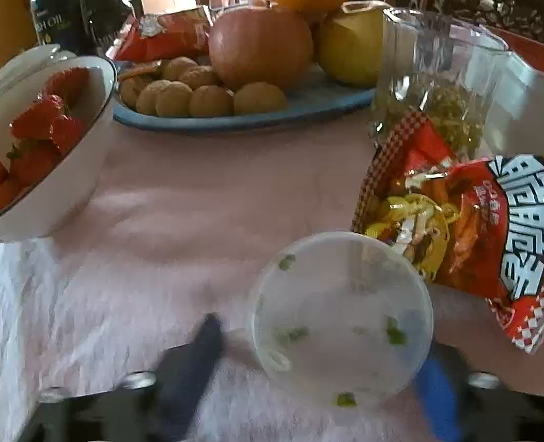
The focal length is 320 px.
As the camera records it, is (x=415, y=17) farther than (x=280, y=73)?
No

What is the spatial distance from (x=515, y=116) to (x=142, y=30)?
332 millimetres

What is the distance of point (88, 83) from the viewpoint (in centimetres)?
17.7

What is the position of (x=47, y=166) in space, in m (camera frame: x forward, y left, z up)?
(0.163, 0.143, 0.036)

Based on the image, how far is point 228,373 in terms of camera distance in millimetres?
112

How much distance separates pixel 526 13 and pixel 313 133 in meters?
0.321

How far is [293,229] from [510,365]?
0.118 metres

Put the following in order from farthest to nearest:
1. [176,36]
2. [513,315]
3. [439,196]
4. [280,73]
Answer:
1. [176,36]
2. [280,73]
3. [439,196]
4. [513,315]

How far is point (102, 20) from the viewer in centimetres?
28.9

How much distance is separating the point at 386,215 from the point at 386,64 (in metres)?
0.080

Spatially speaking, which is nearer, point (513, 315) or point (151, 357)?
point (513, 315)

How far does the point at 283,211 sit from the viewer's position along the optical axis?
0.159 meters

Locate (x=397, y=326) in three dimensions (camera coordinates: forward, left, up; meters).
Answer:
(0.086, -0.037, -0.032)

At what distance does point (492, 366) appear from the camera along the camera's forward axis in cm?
9.6

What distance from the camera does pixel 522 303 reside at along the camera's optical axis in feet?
0.267

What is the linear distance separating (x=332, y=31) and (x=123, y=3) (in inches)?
10.92

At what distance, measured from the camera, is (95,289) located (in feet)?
0.464

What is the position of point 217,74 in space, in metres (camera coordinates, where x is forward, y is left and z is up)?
(0.215, 0.042, 0.107)

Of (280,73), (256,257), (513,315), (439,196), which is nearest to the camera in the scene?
(513,315)

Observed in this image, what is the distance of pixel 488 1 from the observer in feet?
0.726

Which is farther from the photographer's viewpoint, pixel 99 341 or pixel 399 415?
pixel 99 341

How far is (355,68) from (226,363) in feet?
0.674

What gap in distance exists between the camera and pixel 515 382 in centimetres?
8.9
